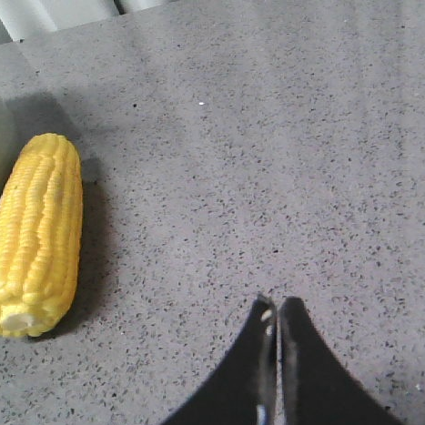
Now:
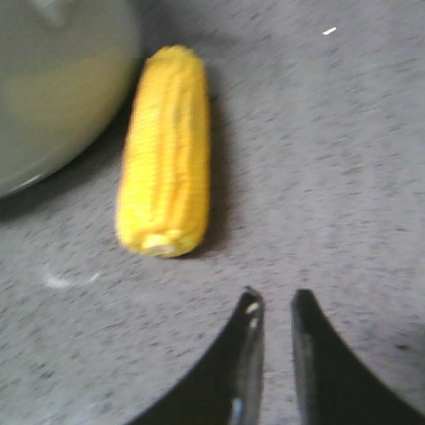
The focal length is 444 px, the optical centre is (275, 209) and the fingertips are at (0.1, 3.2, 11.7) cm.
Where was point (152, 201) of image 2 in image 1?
[3, 268]
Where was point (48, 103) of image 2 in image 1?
out of view
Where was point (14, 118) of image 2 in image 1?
out of view
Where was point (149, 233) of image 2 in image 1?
[3, 303]
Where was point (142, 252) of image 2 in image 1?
[1, 331]
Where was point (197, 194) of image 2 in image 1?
[57, 257]
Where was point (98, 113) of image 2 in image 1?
out of view
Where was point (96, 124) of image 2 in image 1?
out of view
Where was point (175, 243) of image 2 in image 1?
[32, 310]
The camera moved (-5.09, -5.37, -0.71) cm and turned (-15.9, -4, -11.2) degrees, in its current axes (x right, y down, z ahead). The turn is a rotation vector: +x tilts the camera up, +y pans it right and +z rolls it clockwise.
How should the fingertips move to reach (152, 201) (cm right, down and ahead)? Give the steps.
Same point in image 1: (3, 268)
Lens distortion: small
Without the rotation = (3, 268) rotated by (15.9, 4, 11.2) degrees = (45, 95)
Shift in x = 45 - 152 = -107 px
Pixels from centre = 45 - 275 = -230 px
Depth = (focal length · move right - pixels from centre · move ahead) / shift = (444 · (-5.09) - (-230) · (-0.71)) / (-107) = (-2259.96 - 163.3) / (-107) = -2423.26 / (-107) = 22.6 cm
Right of the camera = (x - centre x) · depth / focal length = (152 - 275) · 22.6 / 444 = -6.3 cm
Down from the camera = (y - centre y) · depth / focal length = (201 - 209) · 22.6 / 444 = -0.4 cm
From the fingertips = (right, down, depth) - fingertips = (-6.3, -0.4, 22.6) - (0.1, 3.2, 11.7) = (-6.4, -3.6, 10.9) cm
Between the fingers? no
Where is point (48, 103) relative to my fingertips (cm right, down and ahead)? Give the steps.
Same point in image 1: out of view, so can't triangulate
Depth by eye ≈ 25.8 cm
Right of the camera ≈ -13.0 cm
Down from the camera ≈ -6.1 cm
From the fingertips = (right, down, depth) - fingertips = (-13.0, -6.1, 25.8) - (0.1, 3.2, 11.7) = (-13.1, -9.3, 14.1) cm
Between the fingers? no
